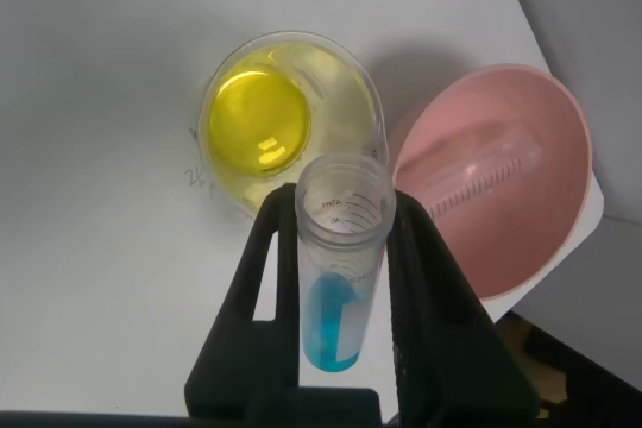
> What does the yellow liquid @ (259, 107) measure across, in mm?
approximately 65 mm
